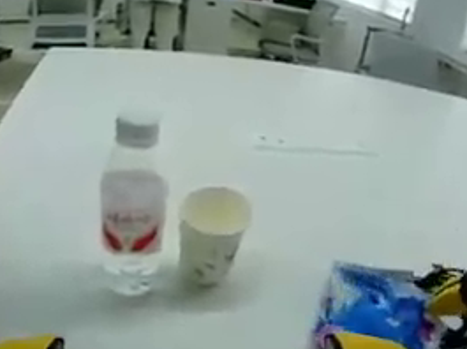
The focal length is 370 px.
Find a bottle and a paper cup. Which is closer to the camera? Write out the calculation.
Bottle: pixel (133, 185), depth ~ 27.9 cm
Paper cup: pixel (214, 217), depth ~ 33.7 cm
Compare the depths: 27.9 < 33.7
Answer: bottle
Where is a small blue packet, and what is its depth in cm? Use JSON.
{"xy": [376, 302], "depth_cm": 32.5}
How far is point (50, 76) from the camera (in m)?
0.824
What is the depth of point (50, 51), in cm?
99.7
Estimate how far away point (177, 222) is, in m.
0.448
